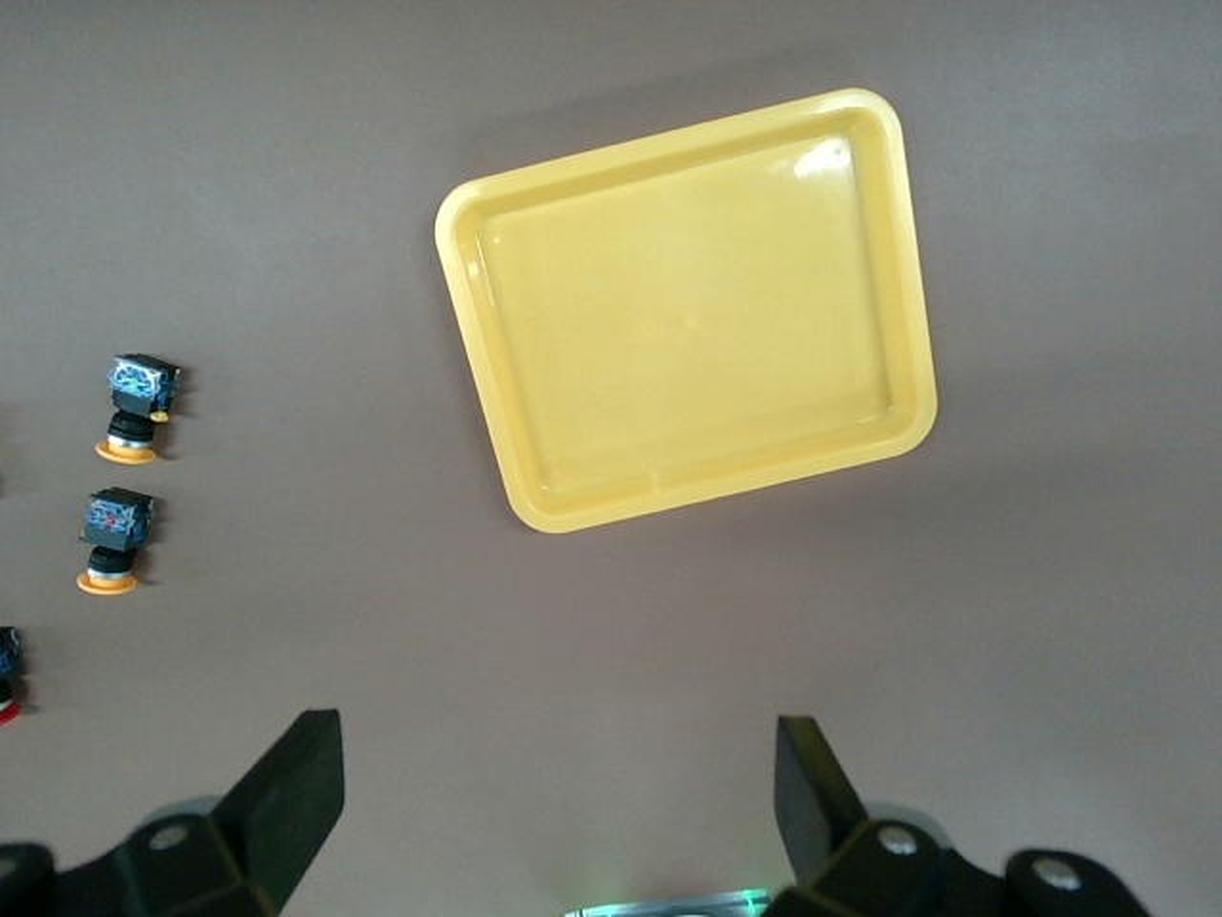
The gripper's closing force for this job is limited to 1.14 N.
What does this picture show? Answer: A yellow tray lies empty on a plain greyish surface, with a few small dark parts with coloured caps to the left and black gripper fingers at the bottom edge.
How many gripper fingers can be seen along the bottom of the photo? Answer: Two fingers
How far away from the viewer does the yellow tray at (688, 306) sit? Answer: About 21.9 inches.
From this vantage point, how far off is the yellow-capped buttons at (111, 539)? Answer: About 22.2 inches from the camera.
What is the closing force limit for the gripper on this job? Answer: The closing force limit is 1.14 N.
